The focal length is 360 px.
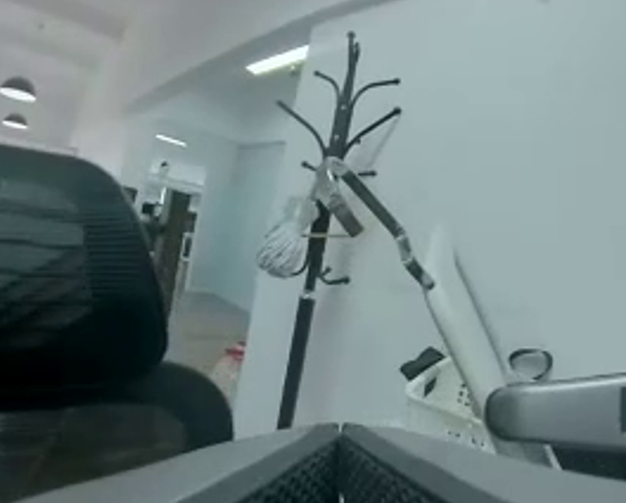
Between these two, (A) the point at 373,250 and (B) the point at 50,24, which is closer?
(A) the point at 373,250

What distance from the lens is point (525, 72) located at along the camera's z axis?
2.643 ft

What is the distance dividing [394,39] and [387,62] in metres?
0.10

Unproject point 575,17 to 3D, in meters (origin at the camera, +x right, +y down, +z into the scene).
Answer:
(0.683, -0.620, 0.704)

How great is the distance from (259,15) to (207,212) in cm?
365.2

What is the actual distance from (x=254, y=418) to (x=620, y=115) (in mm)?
1639

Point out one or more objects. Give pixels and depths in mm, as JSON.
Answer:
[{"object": "coat stand", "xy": [337, 148], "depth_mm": 973}]

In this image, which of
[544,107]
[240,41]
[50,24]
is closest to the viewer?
[544,107]

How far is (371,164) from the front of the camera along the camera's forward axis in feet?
3.80

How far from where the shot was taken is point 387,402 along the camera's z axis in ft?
3.36

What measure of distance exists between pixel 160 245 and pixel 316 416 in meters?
1.74

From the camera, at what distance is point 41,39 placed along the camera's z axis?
4043 millimetres

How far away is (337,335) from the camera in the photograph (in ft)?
3.90

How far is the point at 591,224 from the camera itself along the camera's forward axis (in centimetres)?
68.2

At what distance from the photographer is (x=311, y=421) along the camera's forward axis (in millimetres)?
1234

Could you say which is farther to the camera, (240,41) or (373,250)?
(240,41)

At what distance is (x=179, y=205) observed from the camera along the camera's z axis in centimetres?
247.8

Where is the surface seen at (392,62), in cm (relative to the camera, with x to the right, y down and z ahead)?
(26.9, -65.3, 113.2)
